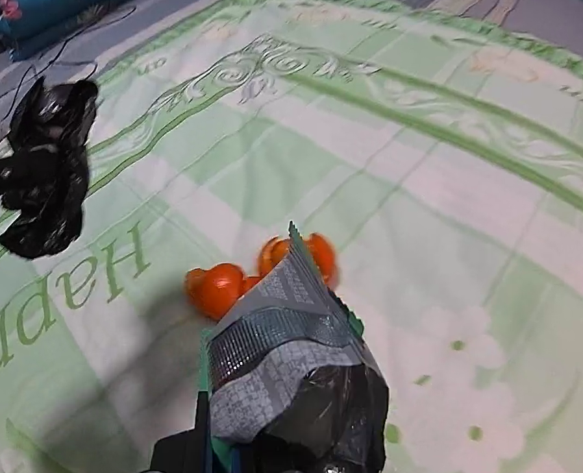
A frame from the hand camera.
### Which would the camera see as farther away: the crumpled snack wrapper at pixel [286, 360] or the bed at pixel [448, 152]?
the bed

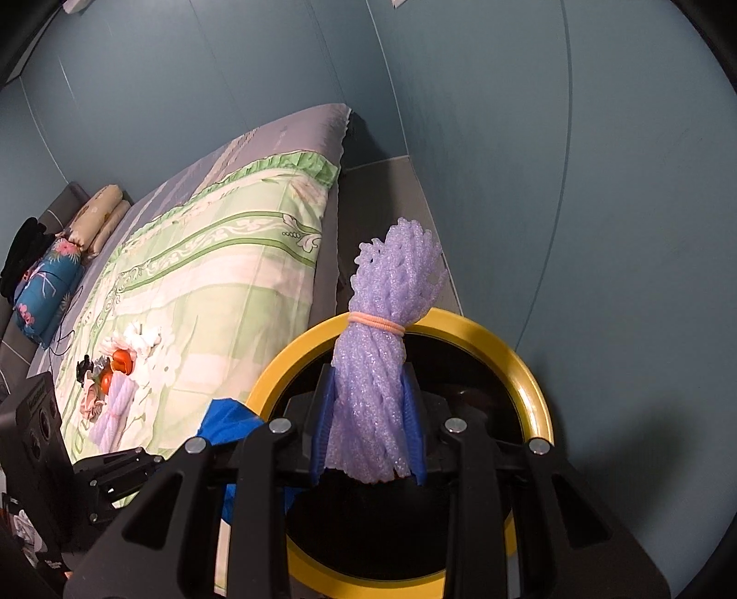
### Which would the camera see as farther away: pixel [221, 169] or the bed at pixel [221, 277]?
pixel [221, 169]

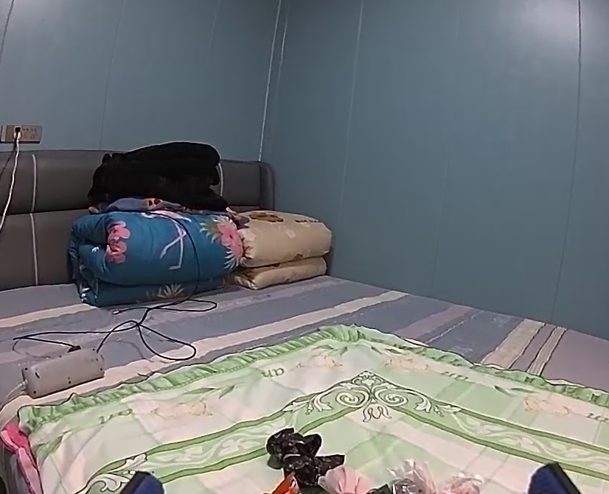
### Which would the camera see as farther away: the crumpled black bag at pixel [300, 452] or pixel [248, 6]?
pixel [248, 6]

